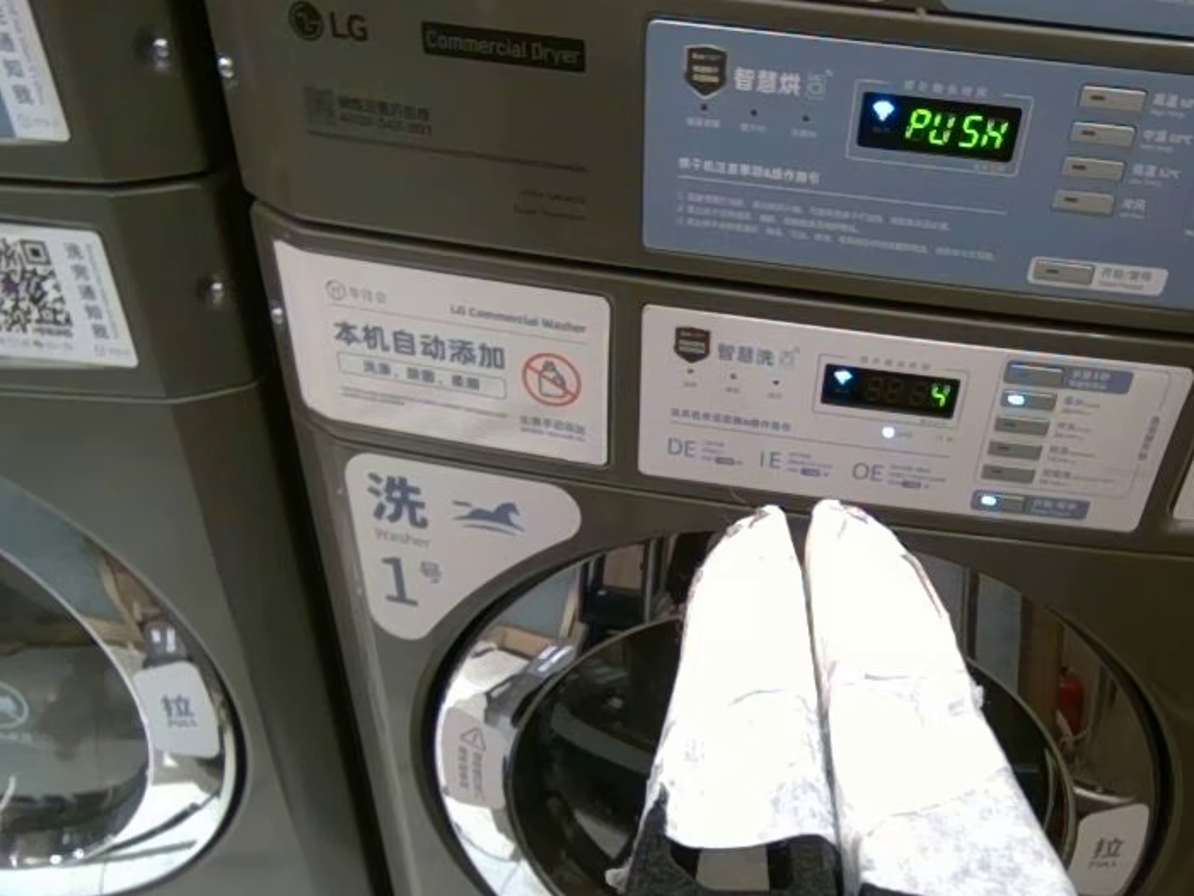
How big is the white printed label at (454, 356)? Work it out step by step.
Real size ≈ 18.5 cm
Opposite edges: (288, 328), (608, 383)
Size in the image = √((608 - 288)² + (383 - 328)²) = 325 px
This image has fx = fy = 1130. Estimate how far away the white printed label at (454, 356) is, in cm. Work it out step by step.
Depth = focal length · real size / size in the image = 1130 · 18.5 / 325 = 64.3 cm
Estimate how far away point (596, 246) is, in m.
0.55
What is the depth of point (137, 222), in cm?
61.4
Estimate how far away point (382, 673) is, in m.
0.79
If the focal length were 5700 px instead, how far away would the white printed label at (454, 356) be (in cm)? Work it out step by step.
Depth = focal length · real size / size in the image = 5700 · 18.5 / 325 = 324.5 cm
